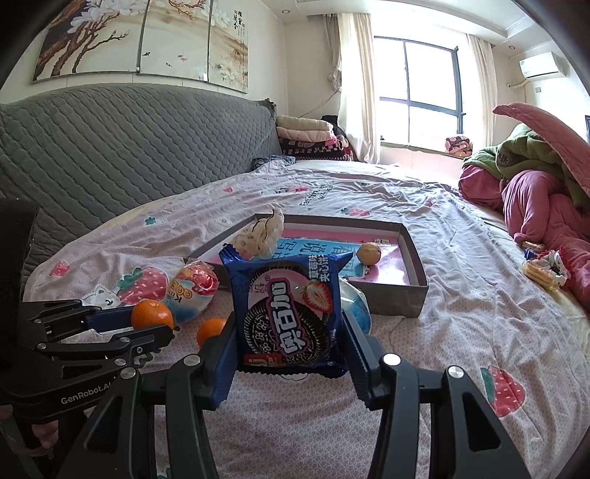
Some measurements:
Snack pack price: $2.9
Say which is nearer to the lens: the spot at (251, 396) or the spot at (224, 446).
the spot at (224, 446)
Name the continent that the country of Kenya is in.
Kenya is in Africa.
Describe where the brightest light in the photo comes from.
The window at the back
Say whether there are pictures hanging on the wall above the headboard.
Yes, there are.
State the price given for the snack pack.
$2.9
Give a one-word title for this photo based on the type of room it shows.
Bedroom
